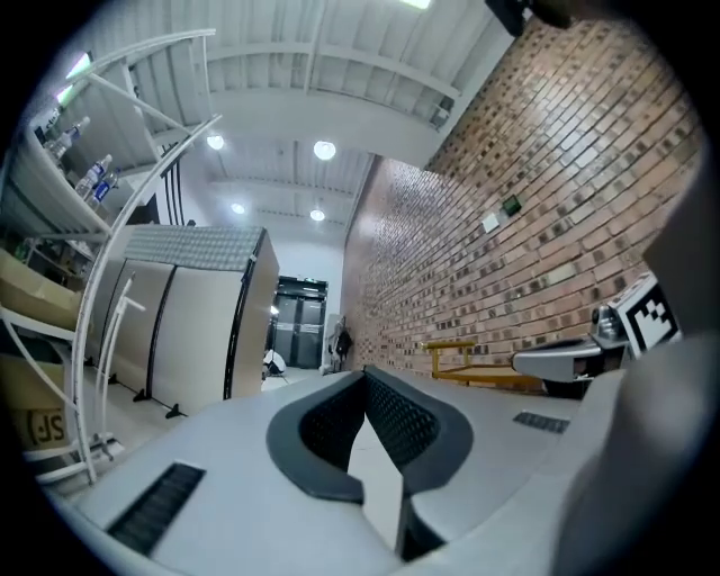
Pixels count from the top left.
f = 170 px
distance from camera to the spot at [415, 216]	5.4 ft
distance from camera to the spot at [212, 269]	4.0 ft
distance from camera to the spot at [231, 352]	3.5 ft
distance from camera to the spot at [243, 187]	15.9 ft
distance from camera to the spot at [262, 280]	5.3 ft
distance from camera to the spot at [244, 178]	15.3 ft
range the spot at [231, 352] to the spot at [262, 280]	2.6 ft
